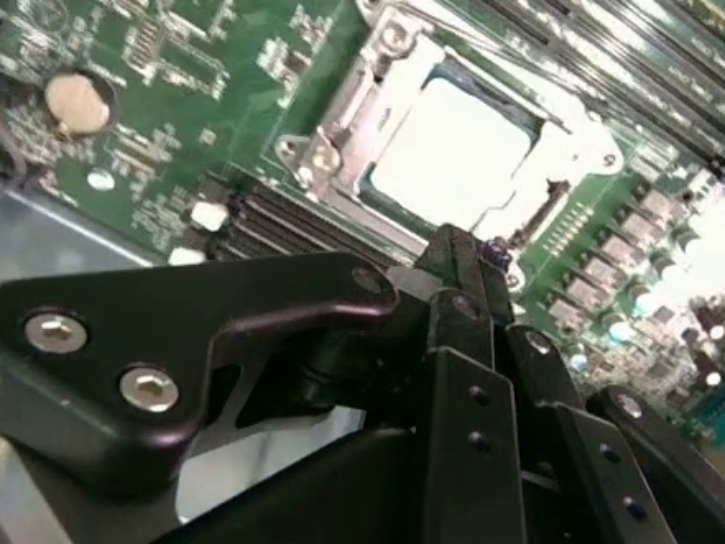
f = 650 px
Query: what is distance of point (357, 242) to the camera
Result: 24.0 cm
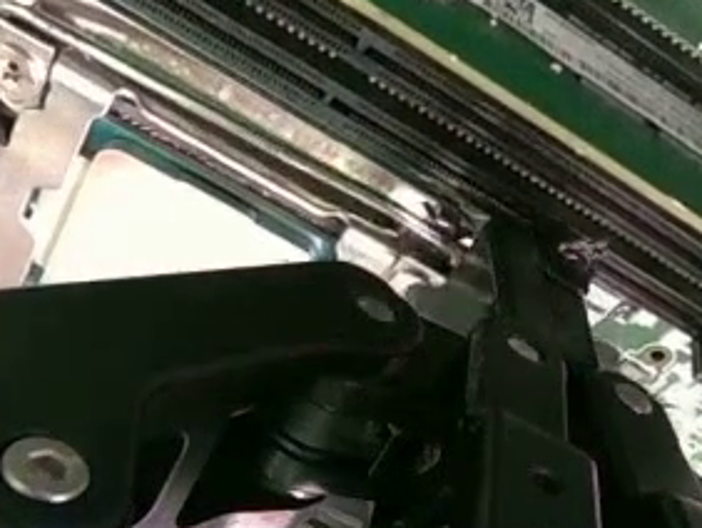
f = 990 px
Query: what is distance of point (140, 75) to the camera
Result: 15.1 cm
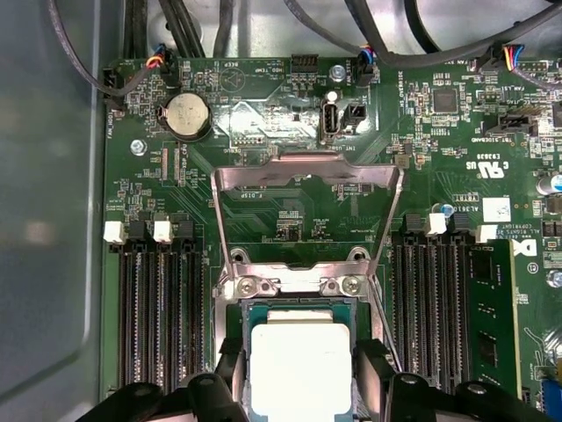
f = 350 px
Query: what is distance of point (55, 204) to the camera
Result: 13.0 cm
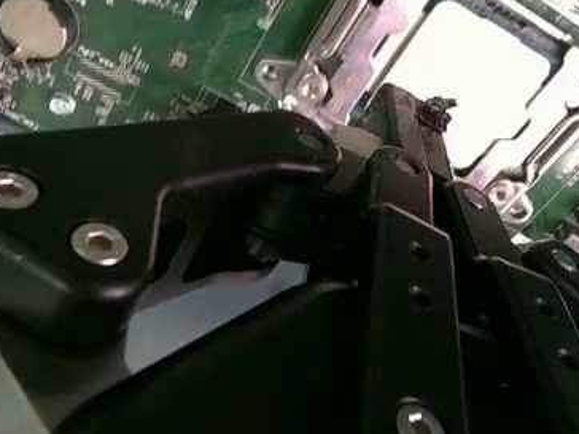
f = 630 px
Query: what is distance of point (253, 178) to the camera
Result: 9.8 cm
